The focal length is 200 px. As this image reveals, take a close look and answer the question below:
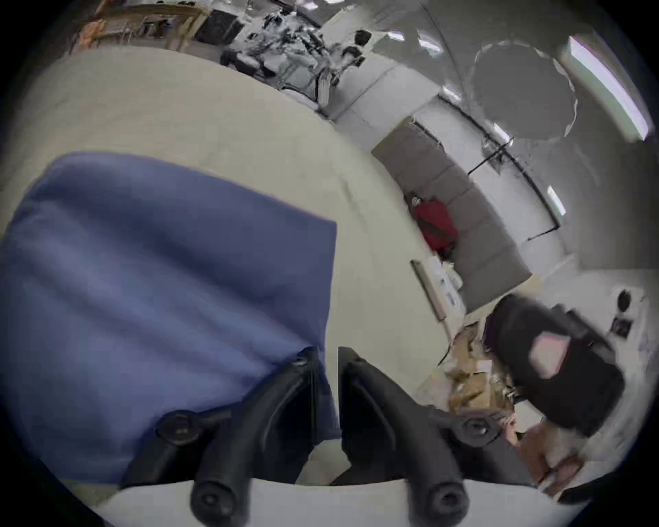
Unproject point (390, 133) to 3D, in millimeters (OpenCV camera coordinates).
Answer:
(392, -842, 1035)

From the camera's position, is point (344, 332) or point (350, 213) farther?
point (350, 213)

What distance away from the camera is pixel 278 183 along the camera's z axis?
0.729 ft

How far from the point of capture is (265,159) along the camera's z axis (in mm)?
225

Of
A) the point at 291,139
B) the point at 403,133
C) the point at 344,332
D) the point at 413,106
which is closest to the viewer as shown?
the point at 344,332

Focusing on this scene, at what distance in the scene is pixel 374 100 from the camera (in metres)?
2.246

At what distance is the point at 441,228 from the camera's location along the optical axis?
683mm

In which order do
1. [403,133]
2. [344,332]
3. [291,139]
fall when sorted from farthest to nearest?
[403,133], [291,139], [344,332]

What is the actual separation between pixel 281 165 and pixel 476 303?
84.3 cm

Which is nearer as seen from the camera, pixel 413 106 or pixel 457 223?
pixel 457 223

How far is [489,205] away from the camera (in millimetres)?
642

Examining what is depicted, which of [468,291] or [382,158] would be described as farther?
[382,158]

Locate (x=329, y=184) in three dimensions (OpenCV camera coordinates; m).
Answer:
(0.000, -0.146, 0.338)

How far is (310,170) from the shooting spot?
311 mm

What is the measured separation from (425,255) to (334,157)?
407mm

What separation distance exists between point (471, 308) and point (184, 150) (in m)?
0.947

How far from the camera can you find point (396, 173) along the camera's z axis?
3.252 feet

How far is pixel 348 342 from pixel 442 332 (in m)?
0.319

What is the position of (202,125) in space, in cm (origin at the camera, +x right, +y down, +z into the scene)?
(-15.5, -16.9, 16.3)

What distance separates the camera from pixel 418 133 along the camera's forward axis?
0.908 m

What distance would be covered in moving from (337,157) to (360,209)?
0.212 metres

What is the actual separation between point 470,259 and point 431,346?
578 mm

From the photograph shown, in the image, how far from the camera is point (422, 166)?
88.6cm
